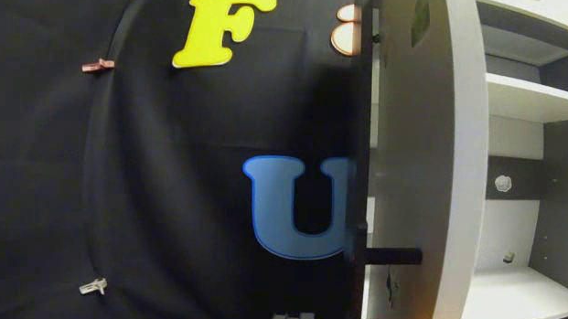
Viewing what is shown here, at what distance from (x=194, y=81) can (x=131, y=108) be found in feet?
0.631

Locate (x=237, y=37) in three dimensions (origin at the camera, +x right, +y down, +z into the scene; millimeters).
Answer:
(-129, -348, 673)

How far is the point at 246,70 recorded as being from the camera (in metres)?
0.656

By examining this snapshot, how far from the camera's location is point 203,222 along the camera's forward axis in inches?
26.32

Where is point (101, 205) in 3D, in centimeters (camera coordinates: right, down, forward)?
(-52.0, 12.3, 69.6)

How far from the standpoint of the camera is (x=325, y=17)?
63.1 cm

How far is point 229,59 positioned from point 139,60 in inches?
10.90

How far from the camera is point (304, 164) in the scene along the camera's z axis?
617 mm

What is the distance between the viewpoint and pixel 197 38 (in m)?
0.690

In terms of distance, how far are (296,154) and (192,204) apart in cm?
28.6

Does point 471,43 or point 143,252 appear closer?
point 471,43

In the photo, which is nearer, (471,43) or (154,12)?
(471,43)

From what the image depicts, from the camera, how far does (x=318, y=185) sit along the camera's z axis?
0.609 meters

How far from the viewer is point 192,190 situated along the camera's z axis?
67.7 cm

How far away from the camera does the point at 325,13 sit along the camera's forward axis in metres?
0.633

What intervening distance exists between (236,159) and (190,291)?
41.5cm

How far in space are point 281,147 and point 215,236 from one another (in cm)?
28.3

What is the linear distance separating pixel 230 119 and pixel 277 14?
322mm

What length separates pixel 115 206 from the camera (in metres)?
0.696

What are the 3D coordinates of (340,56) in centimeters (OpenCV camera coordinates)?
(11.6, -26.5, 61.0)

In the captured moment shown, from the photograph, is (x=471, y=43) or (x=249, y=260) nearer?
(x=471, y=43)
